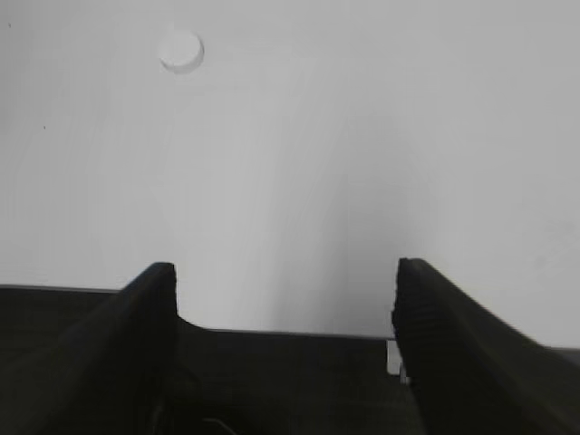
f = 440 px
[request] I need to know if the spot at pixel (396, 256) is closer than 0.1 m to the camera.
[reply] nope
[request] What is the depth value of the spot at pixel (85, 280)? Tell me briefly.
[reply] Somewhere near 0.340 m.
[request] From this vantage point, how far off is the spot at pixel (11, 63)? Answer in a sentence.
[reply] The spot at pixel (11, 63) sits about 0.417 m away.
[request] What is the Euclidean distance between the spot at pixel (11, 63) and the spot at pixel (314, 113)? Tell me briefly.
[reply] Estimated: 0.287 m.
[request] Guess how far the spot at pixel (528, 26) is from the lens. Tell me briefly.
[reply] About 0.415 m.
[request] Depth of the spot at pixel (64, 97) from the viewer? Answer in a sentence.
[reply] The depth is 0.402 m.
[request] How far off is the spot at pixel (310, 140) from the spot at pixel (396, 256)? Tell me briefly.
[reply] Around 0.121 m, point to point.
